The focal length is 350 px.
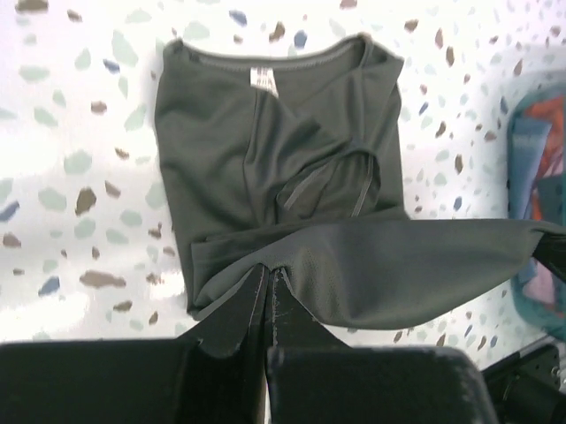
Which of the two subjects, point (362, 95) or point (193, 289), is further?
point (362, 95)

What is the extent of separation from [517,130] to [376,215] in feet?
0.740

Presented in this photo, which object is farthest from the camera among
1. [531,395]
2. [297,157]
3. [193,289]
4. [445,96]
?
[531,395]

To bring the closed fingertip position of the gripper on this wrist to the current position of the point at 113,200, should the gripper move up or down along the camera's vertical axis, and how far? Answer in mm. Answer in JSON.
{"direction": "up", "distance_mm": 35}

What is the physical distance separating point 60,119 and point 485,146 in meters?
0.433

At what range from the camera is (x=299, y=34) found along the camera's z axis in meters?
0.305

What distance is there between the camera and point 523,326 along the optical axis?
467mm

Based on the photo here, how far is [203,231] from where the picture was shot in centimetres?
28.0

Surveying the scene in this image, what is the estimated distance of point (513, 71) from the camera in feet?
1.380

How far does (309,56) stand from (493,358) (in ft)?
1.430

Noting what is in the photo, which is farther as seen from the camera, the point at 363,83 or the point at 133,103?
the point at 363,83

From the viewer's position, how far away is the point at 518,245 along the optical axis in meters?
0.200

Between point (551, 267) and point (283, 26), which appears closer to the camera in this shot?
point (551, 267)

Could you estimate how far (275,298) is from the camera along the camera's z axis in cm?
10.3

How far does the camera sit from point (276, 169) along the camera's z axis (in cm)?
29.5

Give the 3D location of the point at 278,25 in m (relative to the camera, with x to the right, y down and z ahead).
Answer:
(-0.009, -0.164, 0.296)

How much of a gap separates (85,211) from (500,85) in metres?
0.465

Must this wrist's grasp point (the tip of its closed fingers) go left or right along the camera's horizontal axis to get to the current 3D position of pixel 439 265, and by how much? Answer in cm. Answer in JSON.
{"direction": "right", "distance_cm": 9.9}

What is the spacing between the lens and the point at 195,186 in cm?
27.4

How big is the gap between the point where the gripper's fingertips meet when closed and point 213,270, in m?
0.140

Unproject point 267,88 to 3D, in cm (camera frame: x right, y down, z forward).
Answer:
(-1.8, -10.9, 29.7)

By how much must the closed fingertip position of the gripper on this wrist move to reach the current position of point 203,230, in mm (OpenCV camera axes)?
(-61, -11, 132)

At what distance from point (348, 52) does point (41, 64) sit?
0.249 m

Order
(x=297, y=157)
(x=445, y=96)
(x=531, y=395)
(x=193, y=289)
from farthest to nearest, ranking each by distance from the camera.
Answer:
(x=531, y=395), (x=445, y=96), (x=297, y=157), (x=193, y=289)

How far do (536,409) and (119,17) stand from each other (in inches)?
22.92

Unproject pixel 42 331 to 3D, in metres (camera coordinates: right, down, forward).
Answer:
(-0.176, 0.084, 0.244)

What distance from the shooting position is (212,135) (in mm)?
275
